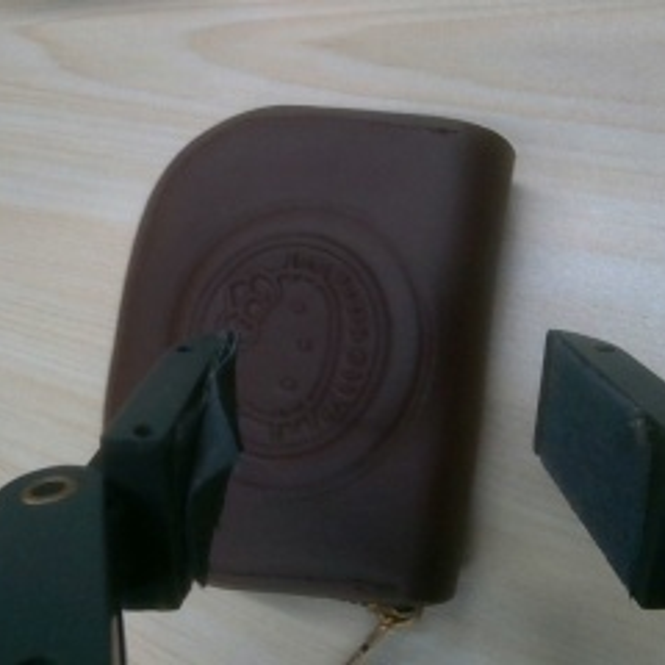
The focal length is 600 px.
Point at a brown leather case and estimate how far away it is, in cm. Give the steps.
Location: (317, 242)
Edge pixels: (270, 589), (330, 110)
Apparent span = sqrt((330 - 270)^2 + (589 - 110)^2) = 483 px
Actual span ≈ 11.4 cm
Depth = focal length * actual span / apparent span = 600 * 11.4 / 483 = 14.2 cm
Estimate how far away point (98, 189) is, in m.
0.199
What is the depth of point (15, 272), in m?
0.209
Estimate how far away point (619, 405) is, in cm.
7.6
